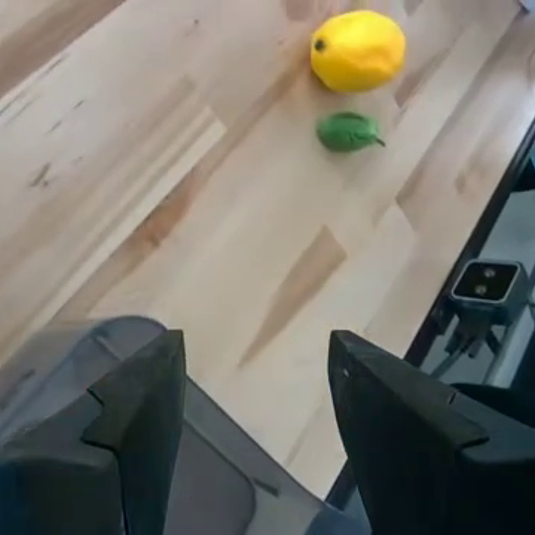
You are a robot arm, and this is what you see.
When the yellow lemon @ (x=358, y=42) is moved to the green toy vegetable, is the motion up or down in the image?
down
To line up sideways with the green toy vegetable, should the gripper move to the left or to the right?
right
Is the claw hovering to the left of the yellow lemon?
Yes.
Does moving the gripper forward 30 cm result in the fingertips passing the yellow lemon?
Yes.
